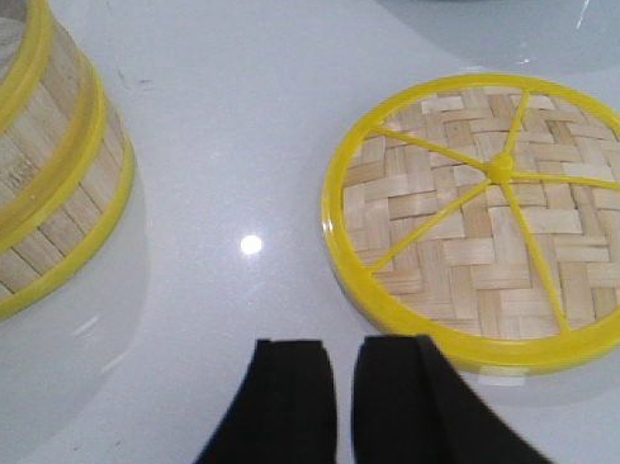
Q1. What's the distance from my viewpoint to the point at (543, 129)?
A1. 15.7 in or so.

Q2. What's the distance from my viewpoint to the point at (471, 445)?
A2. 3.2 in or so.

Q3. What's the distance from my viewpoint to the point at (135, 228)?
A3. 16.9 in or so.

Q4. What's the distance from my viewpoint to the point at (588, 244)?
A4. 13.9 in or so.

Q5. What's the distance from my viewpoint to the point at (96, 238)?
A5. 16.3 in or so.

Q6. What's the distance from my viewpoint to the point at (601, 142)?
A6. 15.6 in or so.

